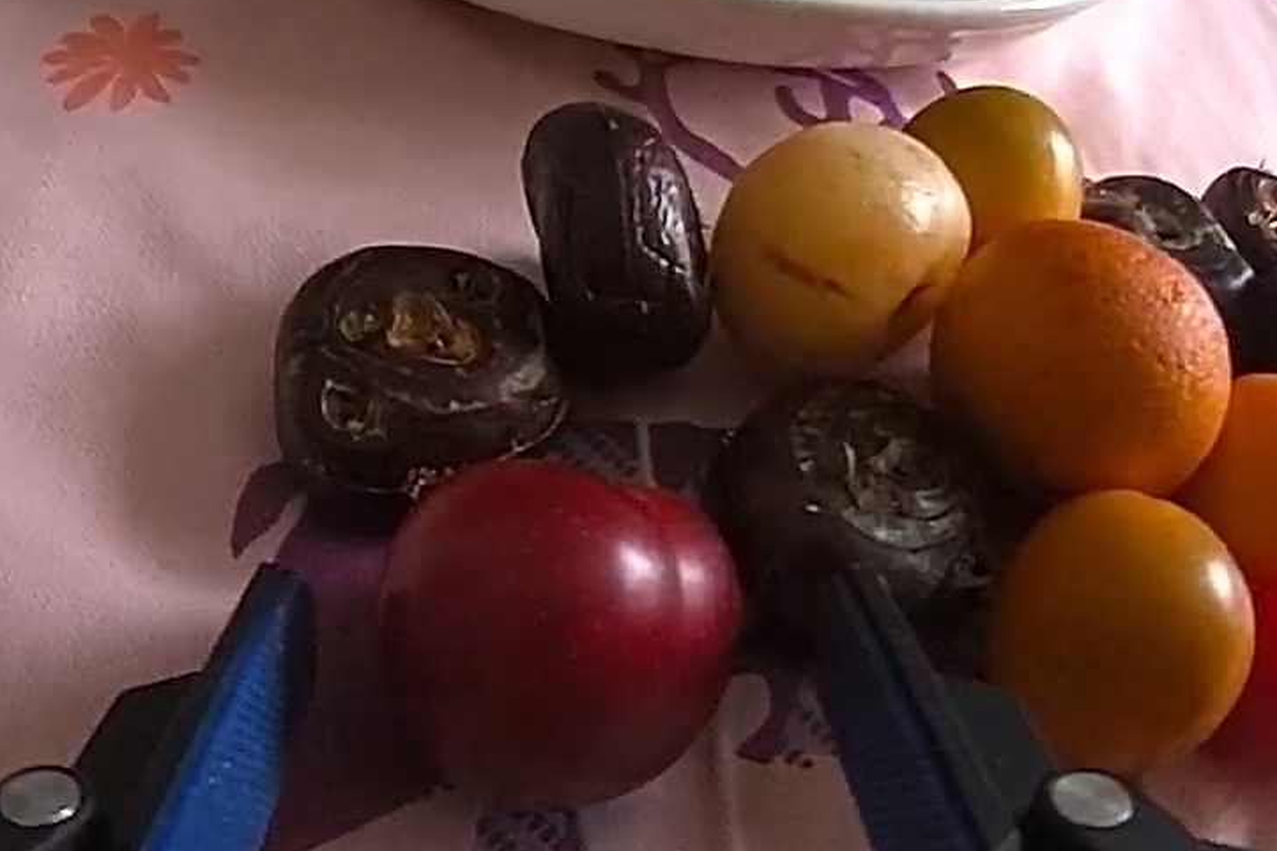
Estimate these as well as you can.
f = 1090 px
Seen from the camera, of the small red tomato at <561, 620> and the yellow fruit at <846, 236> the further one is the yellow fruit.
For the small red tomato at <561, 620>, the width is four centimetres.
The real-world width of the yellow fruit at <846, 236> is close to three centimetres.
